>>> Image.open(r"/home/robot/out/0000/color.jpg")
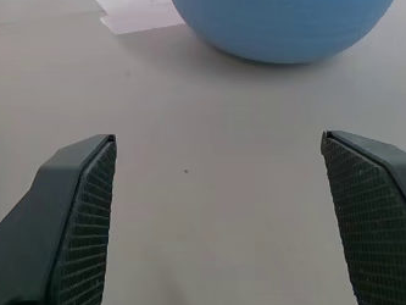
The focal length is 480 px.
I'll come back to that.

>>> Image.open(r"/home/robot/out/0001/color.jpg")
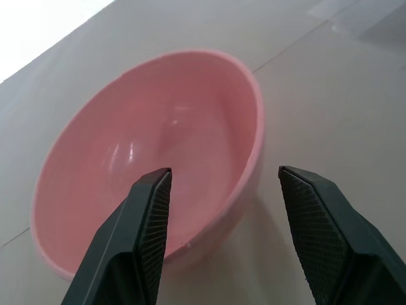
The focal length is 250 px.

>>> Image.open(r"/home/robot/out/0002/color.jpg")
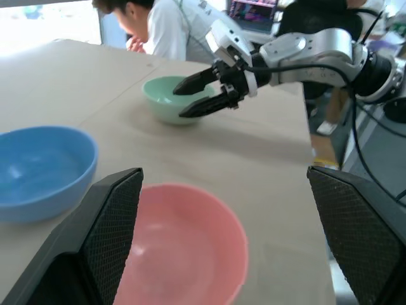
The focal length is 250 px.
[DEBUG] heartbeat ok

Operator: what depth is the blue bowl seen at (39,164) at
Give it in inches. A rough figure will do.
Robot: 12 in.
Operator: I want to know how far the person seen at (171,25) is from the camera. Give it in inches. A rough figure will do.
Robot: 34 in.
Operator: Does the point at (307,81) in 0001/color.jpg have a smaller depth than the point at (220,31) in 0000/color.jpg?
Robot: Yes.
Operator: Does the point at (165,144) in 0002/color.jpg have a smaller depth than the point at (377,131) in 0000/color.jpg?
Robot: No.
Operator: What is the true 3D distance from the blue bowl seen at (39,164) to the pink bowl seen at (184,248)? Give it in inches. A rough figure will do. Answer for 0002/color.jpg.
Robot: 8 in.
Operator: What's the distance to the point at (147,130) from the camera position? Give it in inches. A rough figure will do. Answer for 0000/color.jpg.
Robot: 9 in.
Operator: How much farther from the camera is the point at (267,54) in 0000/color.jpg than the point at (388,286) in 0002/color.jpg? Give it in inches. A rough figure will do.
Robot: 7 in.
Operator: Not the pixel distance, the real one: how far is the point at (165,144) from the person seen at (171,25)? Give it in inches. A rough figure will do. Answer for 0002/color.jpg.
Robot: 25 in.
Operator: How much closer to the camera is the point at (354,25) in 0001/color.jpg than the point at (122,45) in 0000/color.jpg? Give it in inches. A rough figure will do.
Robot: 3 in.
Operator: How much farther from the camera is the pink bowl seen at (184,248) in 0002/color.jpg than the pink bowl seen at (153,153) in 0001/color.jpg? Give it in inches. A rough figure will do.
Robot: 2 in.
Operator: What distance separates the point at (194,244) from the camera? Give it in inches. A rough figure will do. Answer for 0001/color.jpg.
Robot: 4 in.
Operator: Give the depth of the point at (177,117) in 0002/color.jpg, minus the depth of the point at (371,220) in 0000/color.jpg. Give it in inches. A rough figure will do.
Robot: 13 in.
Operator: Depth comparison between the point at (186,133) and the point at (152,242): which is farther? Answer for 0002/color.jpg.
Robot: The point at (186,133).
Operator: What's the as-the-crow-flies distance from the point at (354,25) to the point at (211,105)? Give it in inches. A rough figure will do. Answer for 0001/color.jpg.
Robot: 6 in.
